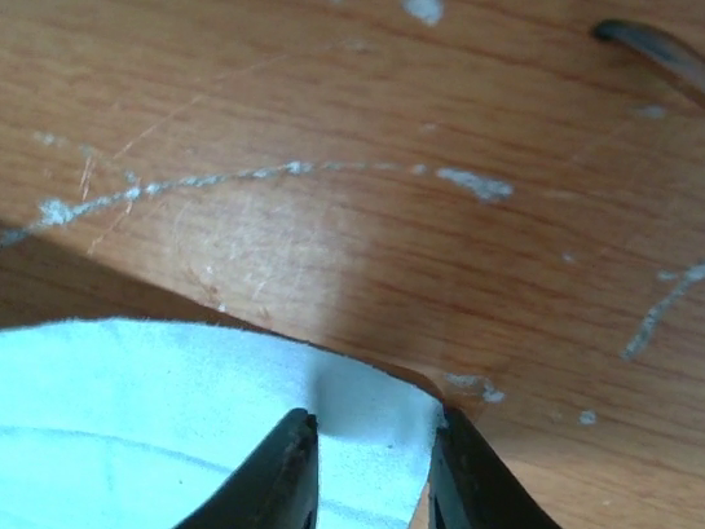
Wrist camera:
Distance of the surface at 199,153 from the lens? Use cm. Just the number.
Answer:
7.9
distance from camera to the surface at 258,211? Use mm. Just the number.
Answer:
82
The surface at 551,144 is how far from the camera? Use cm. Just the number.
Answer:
6.7
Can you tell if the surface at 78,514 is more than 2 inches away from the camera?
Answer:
yep
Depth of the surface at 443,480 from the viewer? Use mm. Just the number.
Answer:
82
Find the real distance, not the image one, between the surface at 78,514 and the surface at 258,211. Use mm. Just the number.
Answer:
109
